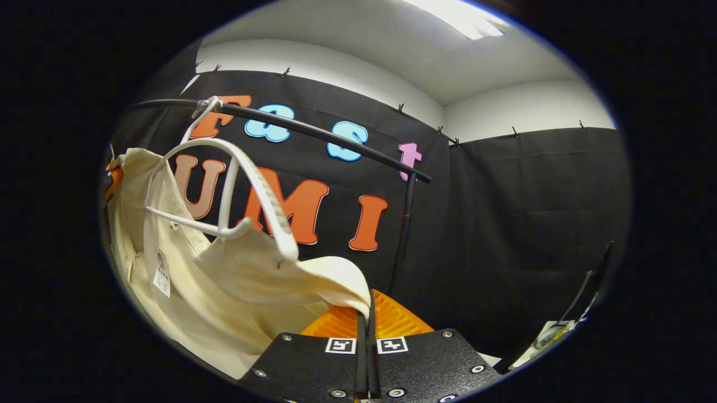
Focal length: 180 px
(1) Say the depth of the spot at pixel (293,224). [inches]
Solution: Roughly 32.3in from the viewpoint.
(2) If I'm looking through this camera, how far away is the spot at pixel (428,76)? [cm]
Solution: It's 160.5cm away.
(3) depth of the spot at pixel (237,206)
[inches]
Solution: That's 27.3in.
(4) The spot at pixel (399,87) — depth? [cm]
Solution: 172.7cm or so.
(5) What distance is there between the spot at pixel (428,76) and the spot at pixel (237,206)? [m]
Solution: 2.546m or so.
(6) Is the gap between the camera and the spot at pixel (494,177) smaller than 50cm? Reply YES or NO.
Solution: NO
